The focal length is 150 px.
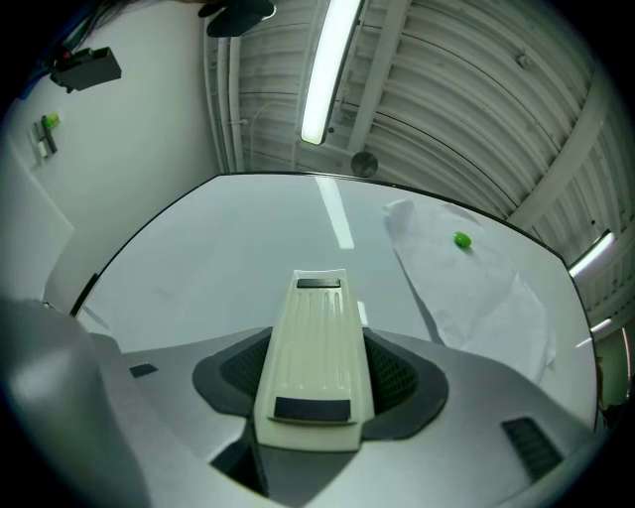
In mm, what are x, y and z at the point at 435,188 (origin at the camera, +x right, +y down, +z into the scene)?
(1120, -623, 1164)

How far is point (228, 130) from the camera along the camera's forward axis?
122.8cm

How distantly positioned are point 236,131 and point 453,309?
1972 mm

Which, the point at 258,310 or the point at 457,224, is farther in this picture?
the point at 457,224

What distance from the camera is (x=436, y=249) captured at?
170mm

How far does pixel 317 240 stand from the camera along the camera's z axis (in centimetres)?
19.8

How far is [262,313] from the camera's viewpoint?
0.135 m

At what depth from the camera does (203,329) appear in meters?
0.122

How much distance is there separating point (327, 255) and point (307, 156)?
1682mm

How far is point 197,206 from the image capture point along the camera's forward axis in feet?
1.056

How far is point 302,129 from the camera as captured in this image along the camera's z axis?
0.995m

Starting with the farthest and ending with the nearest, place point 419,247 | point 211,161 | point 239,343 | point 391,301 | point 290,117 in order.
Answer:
1. point 211,161
2. point 290,117
3. point 419,247
4. point 391,301
5. point 239,343

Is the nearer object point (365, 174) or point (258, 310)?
point (258, 310)

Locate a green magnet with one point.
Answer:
(462,239)

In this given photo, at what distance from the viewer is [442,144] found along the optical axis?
2.900 ft

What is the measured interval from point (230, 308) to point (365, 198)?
27.3 centimetres

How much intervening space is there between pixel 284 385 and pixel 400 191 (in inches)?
14.07

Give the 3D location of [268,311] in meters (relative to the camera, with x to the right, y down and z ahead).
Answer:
(-0.048, 0.056, 0.137)
